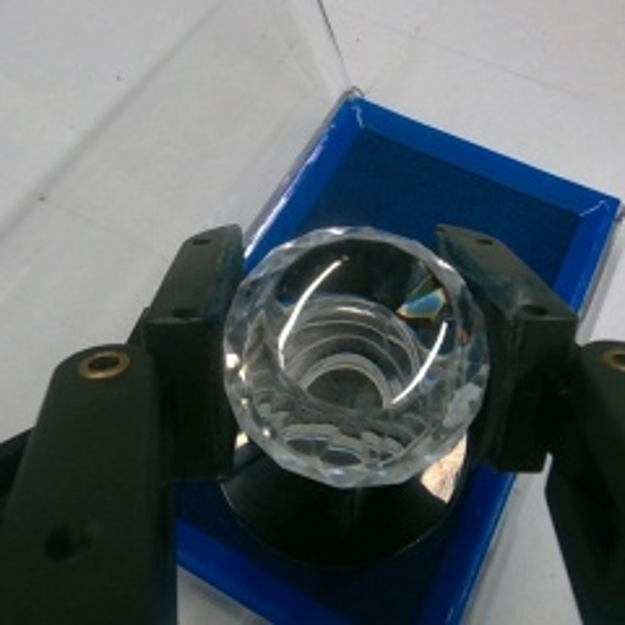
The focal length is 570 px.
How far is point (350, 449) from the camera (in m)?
0.086
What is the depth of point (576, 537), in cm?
7.5
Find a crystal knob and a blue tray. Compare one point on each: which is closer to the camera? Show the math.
Crystal knob: pixel (358, 371), depth ~ 9.5 cm
Blue tray: pixel (391, 175), depth ~ 15.9 cm
Compare the depths: 9.5 < 15.9
Answer: crystal knob
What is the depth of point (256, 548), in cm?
11.7
